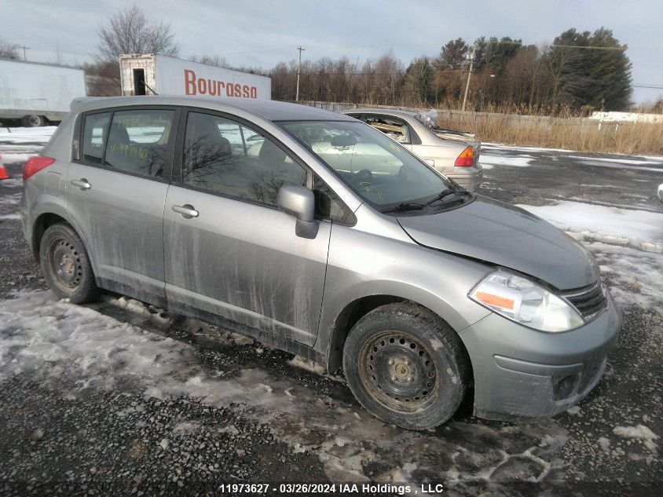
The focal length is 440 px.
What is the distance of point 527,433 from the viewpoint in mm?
2503

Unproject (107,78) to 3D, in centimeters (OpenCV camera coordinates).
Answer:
(-2299, -1739, 4505)

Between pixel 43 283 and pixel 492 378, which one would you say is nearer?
pixel 492 378

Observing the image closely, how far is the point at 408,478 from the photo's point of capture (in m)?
2.14

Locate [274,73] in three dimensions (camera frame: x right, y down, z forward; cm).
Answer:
(-836, -2572, 6451)

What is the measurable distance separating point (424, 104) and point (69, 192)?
119ft

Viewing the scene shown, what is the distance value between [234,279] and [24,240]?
13.0 feet

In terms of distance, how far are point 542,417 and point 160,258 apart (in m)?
2.59

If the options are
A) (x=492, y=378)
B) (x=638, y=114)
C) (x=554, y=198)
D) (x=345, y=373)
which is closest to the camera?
(x=492, y=378)

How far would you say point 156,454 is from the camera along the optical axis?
221cm

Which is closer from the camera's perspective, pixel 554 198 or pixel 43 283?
pixel 43 283

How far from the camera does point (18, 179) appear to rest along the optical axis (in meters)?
8.75

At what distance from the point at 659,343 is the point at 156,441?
149 inches

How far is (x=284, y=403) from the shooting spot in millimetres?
2649

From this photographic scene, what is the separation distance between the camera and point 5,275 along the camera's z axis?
14.1ft

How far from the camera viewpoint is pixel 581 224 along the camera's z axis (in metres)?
7.16

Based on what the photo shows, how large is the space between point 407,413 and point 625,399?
5.00ft

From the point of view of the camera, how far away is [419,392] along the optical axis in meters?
2.44

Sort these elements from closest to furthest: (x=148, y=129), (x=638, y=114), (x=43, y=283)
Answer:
(x=148, y=129) < (x=43, y=283) < (x=638, y=114)

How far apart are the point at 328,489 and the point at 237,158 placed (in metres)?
2.04

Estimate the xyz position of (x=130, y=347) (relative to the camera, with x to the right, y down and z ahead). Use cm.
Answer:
(-144, 71, 316)

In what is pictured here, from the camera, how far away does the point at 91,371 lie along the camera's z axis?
2853 millimetres

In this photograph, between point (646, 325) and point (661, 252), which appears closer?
point (646, 325)
